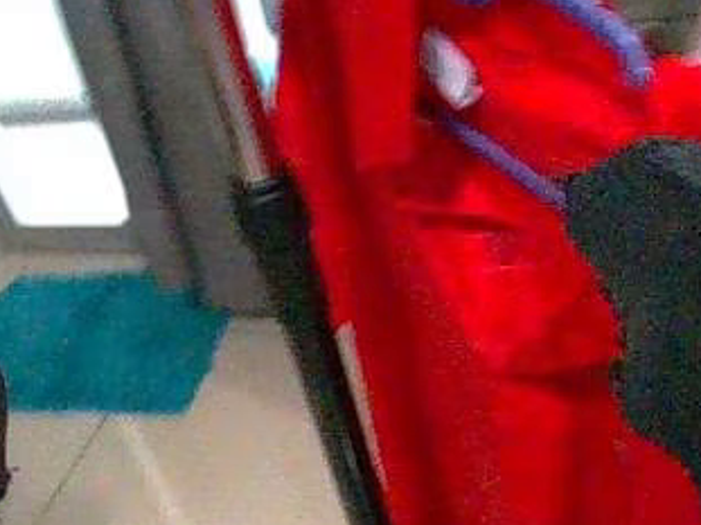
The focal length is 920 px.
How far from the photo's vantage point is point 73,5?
1134 millimetres

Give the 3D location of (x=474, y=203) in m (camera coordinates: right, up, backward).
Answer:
(0.046, 0.023, -0.359)

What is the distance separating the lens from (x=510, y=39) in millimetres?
328

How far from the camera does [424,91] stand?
34.7 centimetres

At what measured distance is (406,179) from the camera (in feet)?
1.23

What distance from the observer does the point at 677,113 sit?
30.3 centimetres

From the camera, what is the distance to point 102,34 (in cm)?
113.2

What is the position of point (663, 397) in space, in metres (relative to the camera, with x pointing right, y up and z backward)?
(0.030, -0.013, -0.094)

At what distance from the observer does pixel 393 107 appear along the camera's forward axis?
0.34m

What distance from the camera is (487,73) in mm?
333

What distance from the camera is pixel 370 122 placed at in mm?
352
